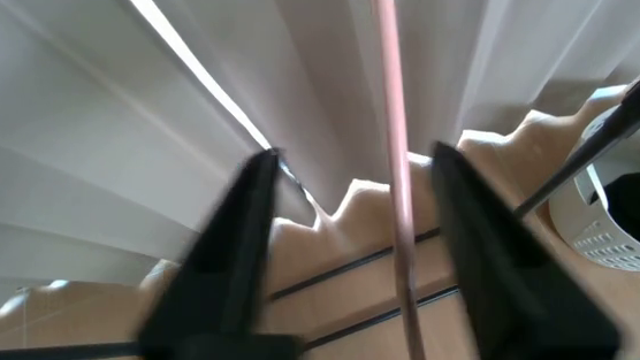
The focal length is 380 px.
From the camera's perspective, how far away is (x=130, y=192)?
2.174ft

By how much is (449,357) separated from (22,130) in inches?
40.39

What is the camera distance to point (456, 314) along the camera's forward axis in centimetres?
101.9

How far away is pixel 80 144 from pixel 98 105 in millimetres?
76

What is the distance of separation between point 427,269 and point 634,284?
0.520m

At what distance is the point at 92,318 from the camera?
124.8cm

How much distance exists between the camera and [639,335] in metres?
0.911

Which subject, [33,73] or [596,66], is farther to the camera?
[596,66]

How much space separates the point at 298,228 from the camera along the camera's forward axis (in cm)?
120.7

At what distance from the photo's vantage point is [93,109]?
0.494 metres

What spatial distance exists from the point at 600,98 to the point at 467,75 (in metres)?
0.646

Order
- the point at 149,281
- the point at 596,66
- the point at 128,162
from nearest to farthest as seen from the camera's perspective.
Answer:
the point at 128,162 → the point at 596,66 → the point at 149,281

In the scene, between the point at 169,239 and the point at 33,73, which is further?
the point at 169,239

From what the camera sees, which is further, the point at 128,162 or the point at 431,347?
the point at 431,347

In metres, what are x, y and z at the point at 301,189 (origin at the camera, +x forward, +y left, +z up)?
(0.935, 0.046, -0.022)

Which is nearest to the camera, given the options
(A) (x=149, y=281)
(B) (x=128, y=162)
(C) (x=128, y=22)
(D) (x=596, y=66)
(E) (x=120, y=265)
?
(C) (x=128, y=22)

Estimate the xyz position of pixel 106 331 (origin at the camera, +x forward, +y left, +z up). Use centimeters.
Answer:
(121.8, 68.7, -48.9)

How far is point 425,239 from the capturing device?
110.6cm

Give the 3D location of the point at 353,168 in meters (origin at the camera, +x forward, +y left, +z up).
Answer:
(1.037, -0.094, 0.033)

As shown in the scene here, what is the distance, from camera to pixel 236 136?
0.644 meters

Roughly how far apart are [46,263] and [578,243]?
128.4cm

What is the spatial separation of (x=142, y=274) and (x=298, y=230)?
1.702ft

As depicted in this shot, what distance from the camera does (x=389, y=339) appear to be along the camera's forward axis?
103.3 centimetres
